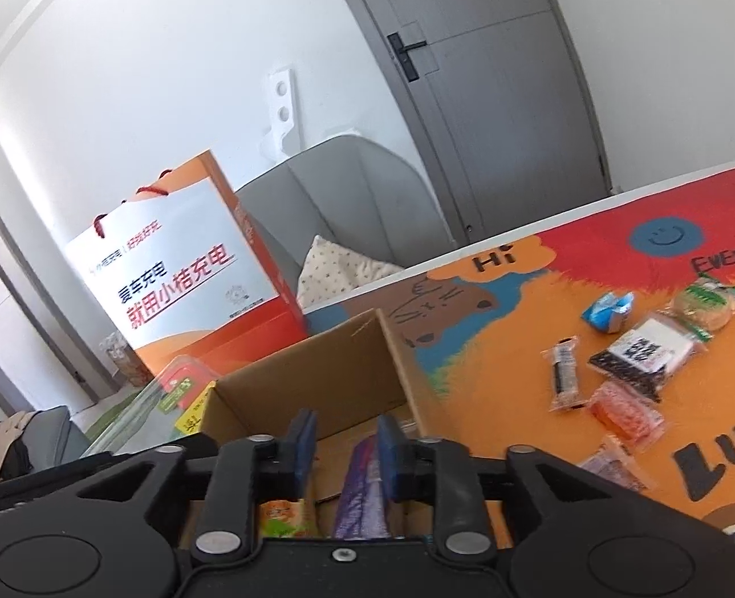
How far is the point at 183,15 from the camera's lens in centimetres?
151.7

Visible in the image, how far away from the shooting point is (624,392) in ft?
0.815

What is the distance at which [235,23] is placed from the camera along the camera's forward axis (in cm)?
155.1

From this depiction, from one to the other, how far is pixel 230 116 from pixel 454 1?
3.728 feet

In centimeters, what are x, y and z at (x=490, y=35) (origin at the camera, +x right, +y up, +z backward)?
(54.2, 114.2, -153.4)

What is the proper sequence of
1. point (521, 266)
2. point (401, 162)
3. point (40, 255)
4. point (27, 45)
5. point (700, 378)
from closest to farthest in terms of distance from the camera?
point (700, 378)
point (521, 266)
point (401, 162)
point (27, 45)
point (40, 255)

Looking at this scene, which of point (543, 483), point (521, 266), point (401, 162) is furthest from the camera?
point (401, 162)

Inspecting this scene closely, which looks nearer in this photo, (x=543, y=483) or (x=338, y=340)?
(x=543, y=483)

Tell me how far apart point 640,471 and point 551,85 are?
1.885 meters

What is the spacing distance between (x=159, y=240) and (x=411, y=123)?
158.4 cm

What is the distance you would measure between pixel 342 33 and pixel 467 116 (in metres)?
0.655

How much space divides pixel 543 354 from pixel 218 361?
1.220 feet

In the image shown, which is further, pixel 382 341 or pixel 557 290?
pixel 557 290

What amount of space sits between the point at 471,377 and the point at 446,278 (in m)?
0.184

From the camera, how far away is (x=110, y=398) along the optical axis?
252.3cm

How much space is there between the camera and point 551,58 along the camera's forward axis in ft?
5.079

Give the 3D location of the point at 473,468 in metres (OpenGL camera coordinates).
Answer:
(0.022, -0.035, -0.082)

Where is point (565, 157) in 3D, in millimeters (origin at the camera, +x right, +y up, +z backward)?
(937, 670, -1780)

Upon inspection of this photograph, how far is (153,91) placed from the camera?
1707mm

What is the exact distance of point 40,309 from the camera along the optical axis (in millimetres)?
2172

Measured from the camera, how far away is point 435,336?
0.435 meters

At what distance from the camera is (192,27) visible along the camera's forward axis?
61.11 inches

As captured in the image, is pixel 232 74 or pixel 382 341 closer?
pixel 382 341
